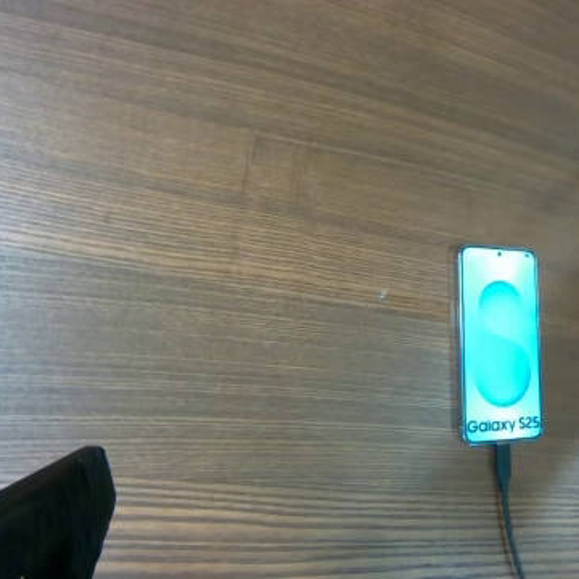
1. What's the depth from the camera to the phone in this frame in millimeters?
398
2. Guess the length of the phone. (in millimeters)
145
